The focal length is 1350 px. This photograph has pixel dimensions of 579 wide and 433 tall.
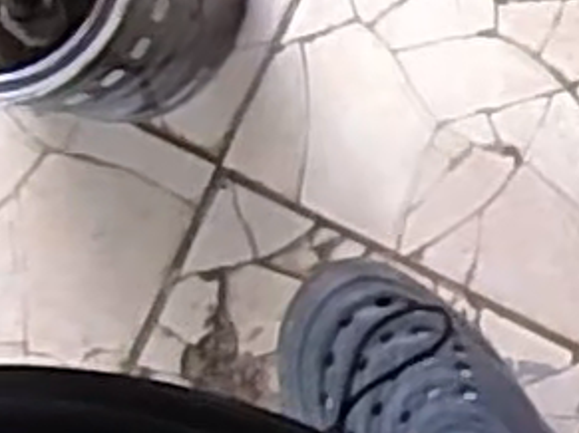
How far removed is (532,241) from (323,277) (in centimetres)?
11.8

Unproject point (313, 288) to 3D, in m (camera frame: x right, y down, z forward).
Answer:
(0.013, 0.039, 0.731)

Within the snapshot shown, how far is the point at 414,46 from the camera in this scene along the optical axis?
75.7cm

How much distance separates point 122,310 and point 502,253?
223mm

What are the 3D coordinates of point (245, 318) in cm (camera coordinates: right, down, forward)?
(-2.4, 5.9, 79.0)

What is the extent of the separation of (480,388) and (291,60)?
0.224 meters

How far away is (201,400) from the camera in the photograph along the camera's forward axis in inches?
16.44

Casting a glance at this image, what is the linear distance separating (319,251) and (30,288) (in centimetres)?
16.5

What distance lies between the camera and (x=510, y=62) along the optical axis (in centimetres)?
74.3

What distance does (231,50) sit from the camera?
0.789 m

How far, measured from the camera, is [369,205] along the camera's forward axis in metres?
0.764

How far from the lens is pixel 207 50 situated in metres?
0.777

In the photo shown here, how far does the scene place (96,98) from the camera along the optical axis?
687 mm

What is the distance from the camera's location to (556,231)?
741mm

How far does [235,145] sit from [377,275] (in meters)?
0.122

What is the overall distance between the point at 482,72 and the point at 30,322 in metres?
0.307

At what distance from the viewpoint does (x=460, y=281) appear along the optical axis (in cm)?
75.2

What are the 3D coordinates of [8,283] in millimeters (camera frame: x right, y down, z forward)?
(-161, 39, 828)

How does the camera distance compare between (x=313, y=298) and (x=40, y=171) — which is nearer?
(x=313, y=298)
